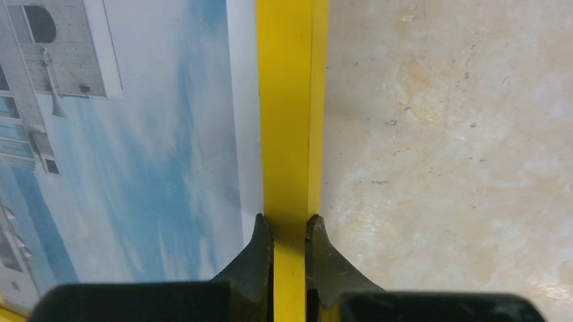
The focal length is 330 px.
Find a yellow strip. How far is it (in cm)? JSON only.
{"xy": [292, 20], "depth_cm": 9.9}
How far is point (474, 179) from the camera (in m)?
0.20
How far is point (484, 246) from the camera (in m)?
0.21
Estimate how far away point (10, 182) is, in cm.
27.1
